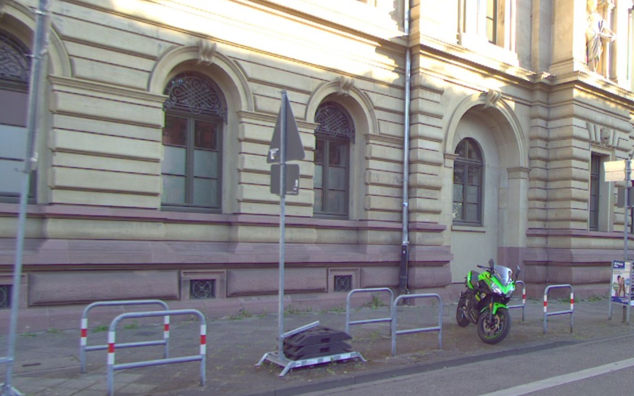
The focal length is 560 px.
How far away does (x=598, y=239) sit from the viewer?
14.8 meters

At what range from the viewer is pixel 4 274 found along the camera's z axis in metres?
8.36

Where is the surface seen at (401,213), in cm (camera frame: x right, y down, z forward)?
(192, 35, 1260)

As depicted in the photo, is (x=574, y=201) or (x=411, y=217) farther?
(x=574, y=201)

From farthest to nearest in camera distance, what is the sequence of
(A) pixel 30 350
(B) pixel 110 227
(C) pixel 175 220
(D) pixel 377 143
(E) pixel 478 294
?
(D) pixel 377 143
(C) pixel 175 220
(B) pixel 110 227
(E) pixel 478 294
(A) pixel 30 350

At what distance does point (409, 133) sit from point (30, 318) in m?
8.04

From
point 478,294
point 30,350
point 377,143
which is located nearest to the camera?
point 30,350

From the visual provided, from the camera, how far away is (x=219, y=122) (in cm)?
1094

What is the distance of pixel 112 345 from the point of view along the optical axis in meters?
7.34

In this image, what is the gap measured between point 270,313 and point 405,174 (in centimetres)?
444

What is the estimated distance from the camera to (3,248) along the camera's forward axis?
8548 mm

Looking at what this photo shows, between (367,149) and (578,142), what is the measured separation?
20.7ft

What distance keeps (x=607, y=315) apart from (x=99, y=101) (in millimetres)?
10547

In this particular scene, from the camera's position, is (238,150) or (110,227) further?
(238,150)

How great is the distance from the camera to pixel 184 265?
32.0 ft

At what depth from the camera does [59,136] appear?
8865 millimetres

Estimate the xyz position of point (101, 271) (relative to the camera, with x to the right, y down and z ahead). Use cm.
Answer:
(-327, 110, 905)

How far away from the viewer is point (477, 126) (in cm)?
1465

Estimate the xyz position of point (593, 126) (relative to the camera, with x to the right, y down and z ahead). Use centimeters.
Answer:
(756, -190, 1479)

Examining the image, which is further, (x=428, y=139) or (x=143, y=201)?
(x=428, y=139)

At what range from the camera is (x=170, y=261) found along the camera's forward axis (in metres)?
9.49

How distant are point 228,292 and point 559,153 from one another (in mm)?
9733

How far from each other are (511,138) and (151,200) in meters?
9.63
